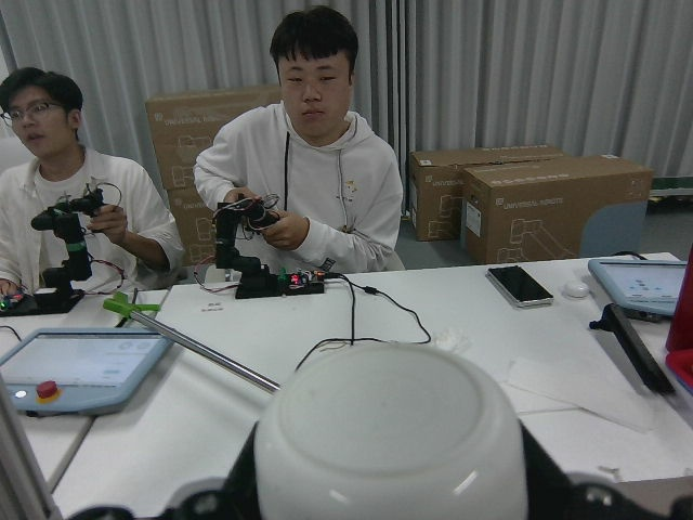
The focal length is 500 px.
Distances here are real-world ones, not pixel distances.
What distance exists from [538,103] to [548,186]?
0.945 metres

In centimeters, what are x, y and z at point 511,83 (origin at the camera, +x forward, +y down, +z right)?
(315.2, -109.0, 100.1)

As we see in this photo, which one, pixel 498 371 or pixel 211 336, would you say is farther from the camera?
pixel 211 336

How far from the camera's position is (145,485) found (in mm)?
655

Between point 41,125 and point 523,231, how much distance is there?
7.122 ft

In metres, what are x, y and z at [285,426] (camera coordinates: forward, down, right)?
(0.116, 0.039, -0.016)

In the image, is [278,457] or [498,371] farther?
[498,371]

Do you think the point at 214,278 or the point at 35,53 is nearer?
the point at 214,278

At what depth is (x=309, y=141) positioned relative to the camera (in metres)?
1.282

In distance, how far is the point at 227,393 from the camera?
2.673ft

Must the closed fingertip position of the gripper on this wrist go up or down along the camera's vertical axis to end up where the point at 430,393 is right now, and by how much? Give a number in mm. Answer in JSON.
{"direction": "up", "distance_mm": 27}

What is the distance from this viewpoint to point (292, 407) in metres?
0.120

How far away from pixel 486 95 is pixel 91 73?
238.7 centimetres

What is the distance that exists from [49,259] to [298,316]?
2.860 ft

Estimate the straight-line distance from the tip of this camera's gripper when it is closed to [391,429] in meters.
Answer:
0.051

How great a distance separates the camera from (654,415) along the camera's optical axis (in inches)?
28.49

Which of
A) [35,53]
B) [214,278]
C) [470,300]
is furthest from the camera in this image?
[35,53]

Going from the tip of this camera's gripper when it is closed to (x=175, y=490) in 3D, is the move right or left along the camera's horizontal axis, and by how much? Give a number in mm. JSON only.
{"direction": "left", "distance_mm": 240}

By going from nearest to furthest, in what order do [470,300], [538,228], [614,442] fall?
[614,442]
[470,300]
[538,228]

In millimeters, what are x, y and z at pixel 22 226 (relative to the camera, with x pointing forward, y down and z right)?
(1393, -84, -923)

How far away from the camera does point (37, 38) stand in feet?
9.341

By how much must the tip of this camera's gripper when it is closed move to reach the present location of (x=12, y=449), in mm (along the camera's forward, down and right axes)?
(291, 114, -319)

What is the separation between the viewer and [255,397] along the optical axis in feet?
2.636

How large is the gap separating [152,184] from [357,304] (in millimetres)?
851

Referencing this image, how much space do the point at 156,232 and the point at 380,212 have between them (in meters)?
0.667

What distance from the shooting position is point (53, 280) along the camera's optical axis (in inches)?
42.82

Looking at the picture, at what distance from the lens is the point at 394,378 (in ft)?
0.420
